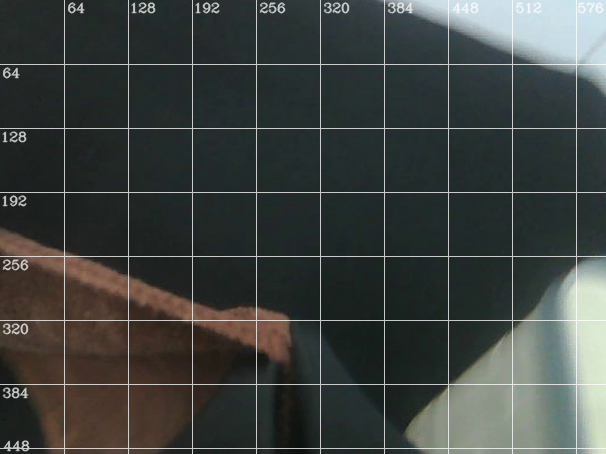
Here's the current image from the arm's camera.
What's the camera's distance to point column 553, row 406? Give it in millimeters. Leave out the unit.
264
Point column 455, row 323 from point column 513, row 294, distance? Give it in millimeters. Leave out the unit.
83
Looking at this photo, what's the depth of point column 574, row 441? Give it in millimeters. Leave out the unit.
243
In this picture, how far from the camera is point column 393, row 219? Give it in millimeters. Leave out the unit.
588
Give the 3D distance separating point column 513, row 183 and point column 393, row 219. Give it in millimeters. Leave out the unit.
188
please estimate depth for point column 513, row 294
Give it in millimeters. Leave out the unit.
577
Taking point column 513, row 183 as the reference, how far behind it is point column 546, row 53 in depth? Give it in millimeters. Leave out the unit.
107
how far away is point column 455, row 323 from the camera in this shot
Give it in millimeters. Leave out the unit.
533
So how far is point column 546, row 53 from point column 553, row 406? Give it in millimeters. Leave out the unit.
655
